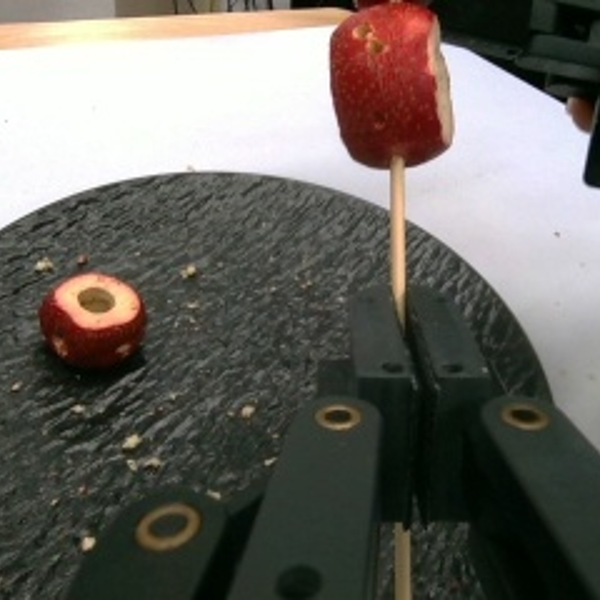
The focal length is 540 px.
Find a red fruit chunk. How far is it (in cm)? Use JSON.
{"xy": [91, 311], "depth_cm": 17.4}
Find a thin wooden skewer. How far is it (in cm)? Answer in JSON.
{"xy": [403, 571], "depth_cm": 9.0}
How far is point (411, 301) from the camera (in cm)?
10.1
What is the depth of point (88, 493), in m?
0.145
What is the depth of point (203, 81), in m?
0.363
